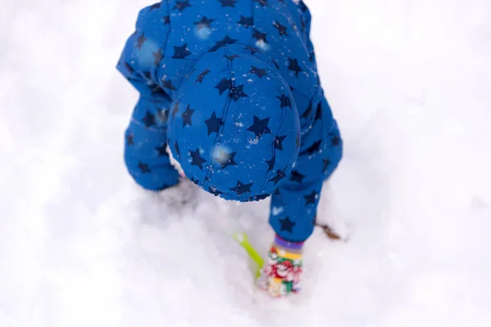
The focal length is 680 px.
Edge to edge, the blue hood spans 20.0 cm.
